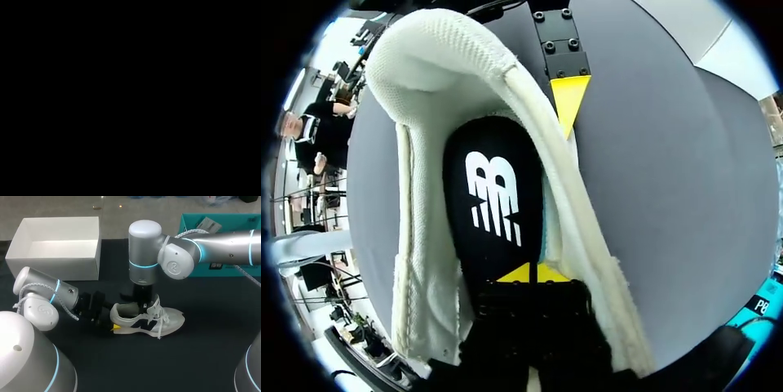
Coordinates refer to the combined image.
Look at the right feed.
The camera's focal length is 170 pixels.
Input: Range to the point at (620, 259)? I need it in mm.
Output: 120
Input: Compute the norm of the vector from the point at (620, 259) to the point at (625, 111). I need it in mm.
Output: 123
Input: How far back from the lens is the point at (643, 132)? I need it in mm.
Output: 114
